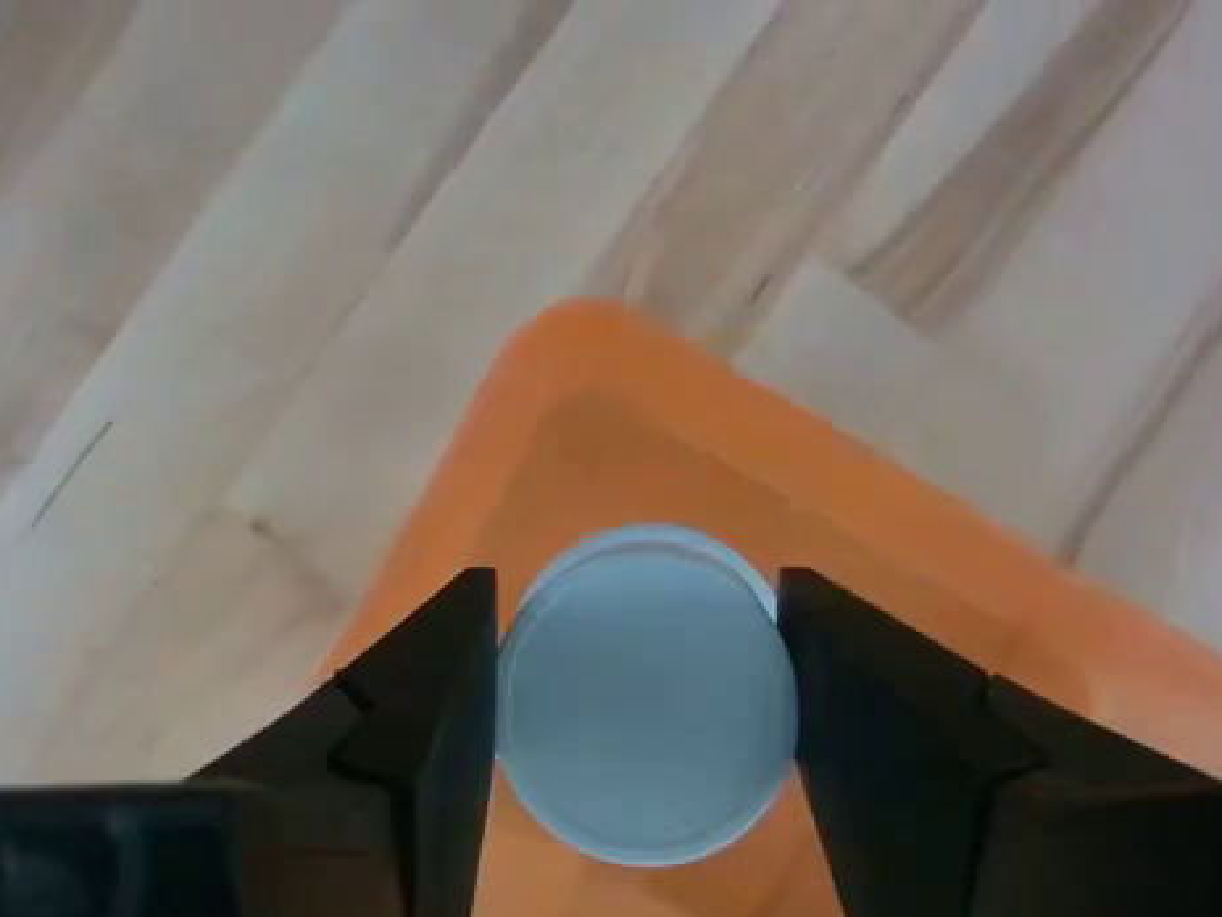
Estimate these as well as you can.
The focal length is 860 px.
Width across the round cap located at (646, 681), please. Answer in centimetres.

3.3 cm

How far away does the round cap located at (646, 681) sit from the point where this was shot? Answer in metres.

0.095 m

